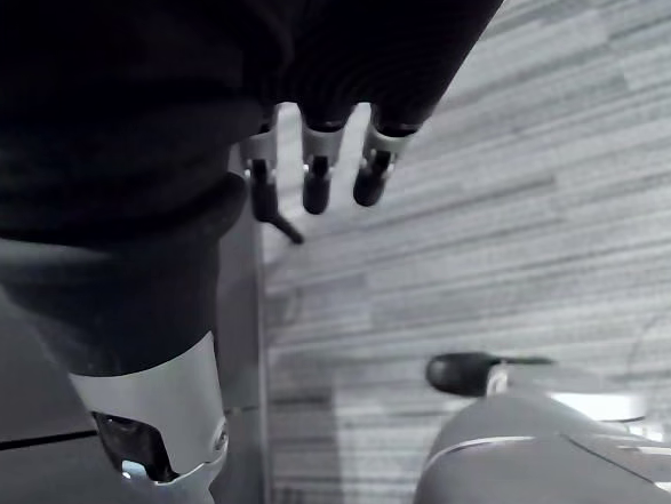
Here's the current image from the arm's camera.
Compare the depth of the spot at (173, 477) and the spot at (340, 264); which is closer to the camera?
the spot at (173, 477)
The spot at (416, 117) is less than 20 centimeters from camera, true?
yes
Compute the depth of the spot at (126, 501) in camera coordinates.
about 26.7 centimeters
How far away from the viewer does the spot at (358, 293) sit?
about 66.2 centimeters
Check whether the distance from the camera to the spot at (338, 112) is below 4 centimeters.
no
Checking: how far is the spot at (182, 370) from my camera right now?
about 6.2 centimeters
